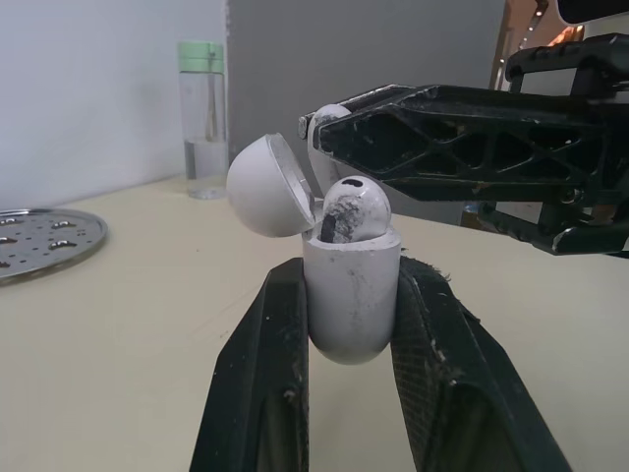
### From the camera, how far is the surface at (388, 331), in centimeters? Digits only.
8.0

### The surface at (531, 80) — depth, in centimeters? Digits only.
11.5

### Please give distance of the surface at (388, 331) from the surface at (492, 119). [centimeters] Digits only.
5.3

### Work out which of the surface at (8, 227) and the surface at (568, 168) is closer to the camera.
surface at (568, 168)

